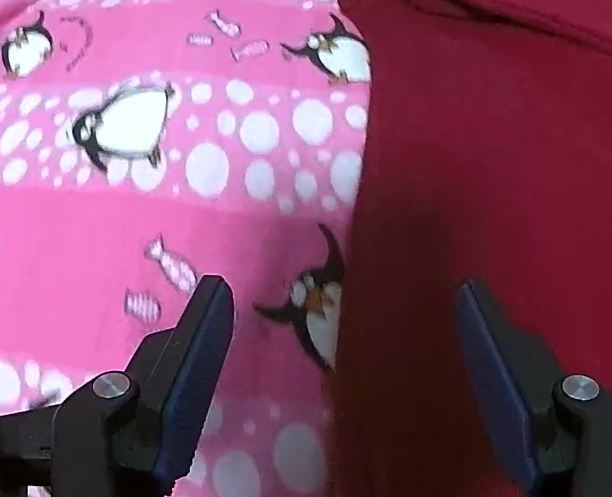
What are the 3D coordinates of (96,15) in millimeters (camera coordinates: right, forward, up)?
(-132, 270, 138)

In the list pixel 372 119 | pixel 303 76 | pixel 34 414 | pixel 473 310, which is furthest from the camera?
pixel 303 76

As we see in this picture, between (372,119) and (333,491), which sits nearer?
(333,491)

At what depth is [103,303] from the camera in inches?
7.16

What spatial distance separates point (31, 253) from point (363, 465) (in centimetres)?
15.0

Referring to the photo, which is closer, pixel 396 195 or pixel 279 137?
pixel 396 195

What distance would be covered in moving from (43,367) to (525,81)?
0.25 m

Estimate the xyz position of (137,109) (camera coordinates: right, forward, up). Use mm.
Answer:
(-78, 218, 61)

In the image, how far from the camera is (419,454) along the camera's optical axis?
15.1 centimetres

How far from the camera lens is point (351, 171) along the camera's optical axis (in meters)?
0.21

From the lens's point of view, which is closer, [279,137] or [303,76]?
[279,137]

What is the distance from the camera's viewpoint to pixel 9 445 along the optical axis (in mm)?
73

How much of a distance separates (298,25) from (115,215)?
14.7cm

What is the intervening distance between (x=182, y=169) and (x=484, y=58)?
6.21 inches

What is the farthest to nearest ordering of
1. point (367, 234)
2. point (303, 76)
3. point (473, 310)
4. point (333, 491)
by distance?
point (303, 76)
point (367, 234)
point (333, 491)
point (473, 310)

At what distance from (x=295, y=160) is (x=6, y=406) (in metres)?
0.16

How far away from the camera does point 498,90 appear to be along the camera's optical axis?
0.721 feet

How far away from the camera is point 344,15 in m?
0.26

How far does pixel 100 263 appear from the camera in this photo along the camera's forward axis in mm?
188

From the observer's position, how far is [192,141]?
21.0cm

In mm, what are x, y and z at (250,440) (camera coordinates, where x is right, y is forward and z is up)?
(-20, 171, -69)

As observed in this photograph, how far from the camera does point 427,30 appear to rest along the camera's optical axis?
24.3cm

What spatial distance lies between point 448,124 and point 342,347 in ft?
0.36
